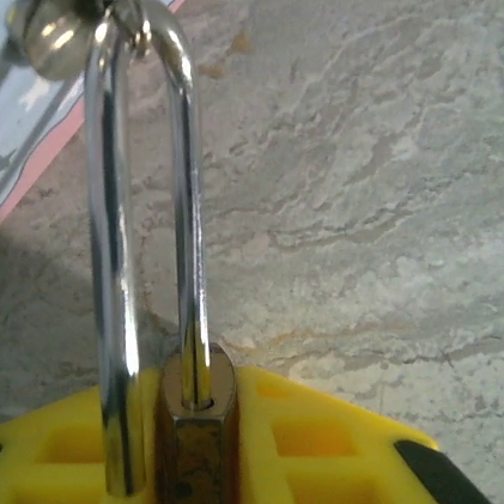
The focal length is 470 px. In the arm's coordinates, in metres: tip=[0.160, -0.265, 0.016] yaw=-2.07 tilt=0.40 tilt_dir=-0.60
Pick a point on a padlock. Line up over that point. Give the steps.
Padlock: at (196, 430)
Spot straight below the gripper: (194, 395)
Offset right in the image ≈ 0.000 m
Offset up in the image ≈ 0.004 m
Image right, in the arm's axes = (cos(yaw), sin(yaw)) = (cos(-2.07), sin(-2.07)) = (-0.479, -0.878)
Image up, in the arm's axes = (-sin(yaw), cos(yaw)) = (0.878, -0.479)
Move = offset right * image right + offset up * image up = 0.000 * (-0.479, -0.878) + 0.004 * (0.878, -0.479) = (0.004, -0.002) m
Goal = tip + move = (0.160, -0.265) + (0.004, -0.002) = (0.164, -0.267) m
Distance to move = sqrt(0.004^2 + (-0.002)^2) = 0.004 m
Lined up to begin with (within 0.02 m)? 0.004 < 0.02, so yes
